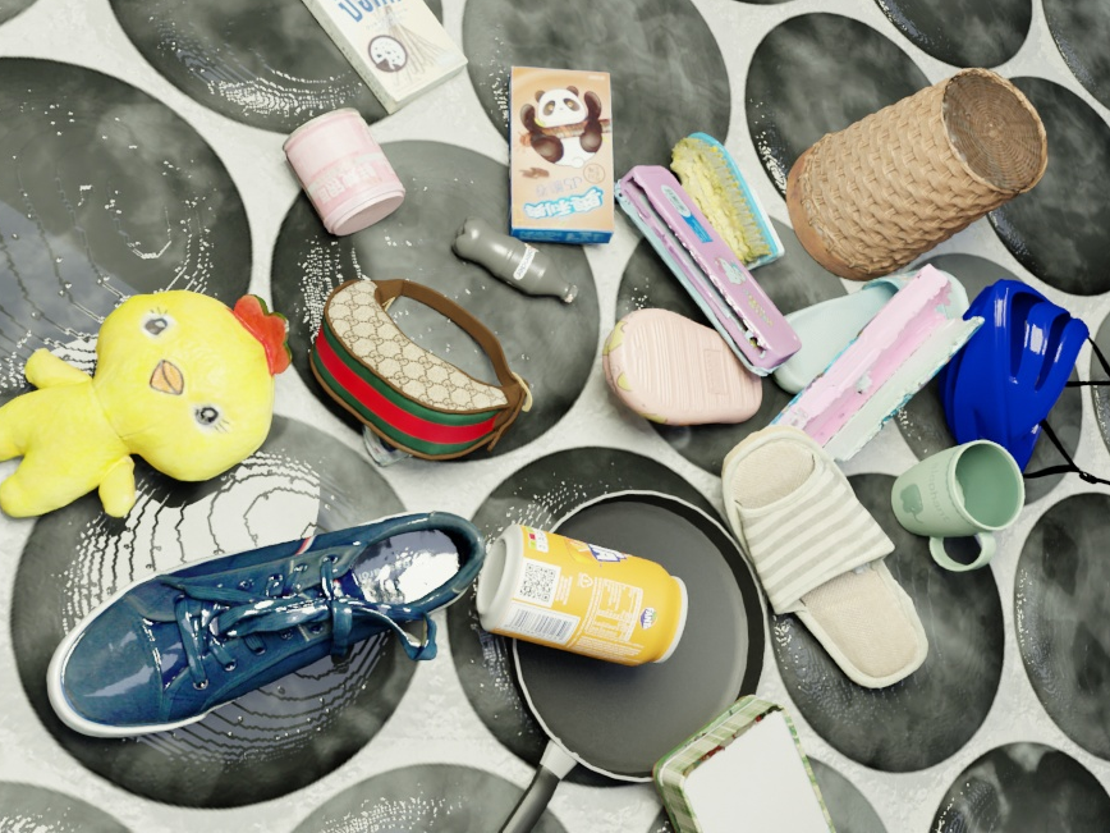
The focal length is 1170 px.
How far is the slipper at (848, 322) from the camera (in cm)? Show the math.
Edges: (773, 374), (964, 287)
Real size parallel to the image plane ~ 19.9 cm
Size in the image = sqrt((964 - 773)**2 + (374 - 287)**2) = 210 px
Depth = focal length * real size / size in the image = 1170 * 19.9 / 210 = 110.9 cm
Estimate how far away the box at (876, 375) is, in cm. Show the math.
Edges: (771, 426), (932, 266)
Real size parallel to the image plane ~ 19.8 cm
Size in the image = sqrt((932 - 771)**2 + (426 - 266)**2) = 227 px
Depth = focal length * real size / size in the image = 1170 * 19.8 / 227 = 102.1 cm
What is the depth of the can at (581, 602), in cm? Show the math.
Edges: (479, 573), (685, 624)
Real size parallel to the image plane ~ 15.6 cm
Size in the image = sqrt((685 - 479)**2 + (624 - 573)**2) = 212 px
Depth = focal length * real size / size in the image = 1170 * 15.6 / 212 = 86.1 cm
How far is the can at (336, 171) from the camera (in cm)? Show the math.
Edges: (313, 118), (374, 224)
Real size parallel to the image plane ~ 9.4 cm
Size in the image = sqrt((374 - 313)**2 + (224 - 118)**2) = 122 px
Depth = focal length * real size / size in the image = 1170 * 9.4 / 122 = 90.1 cm
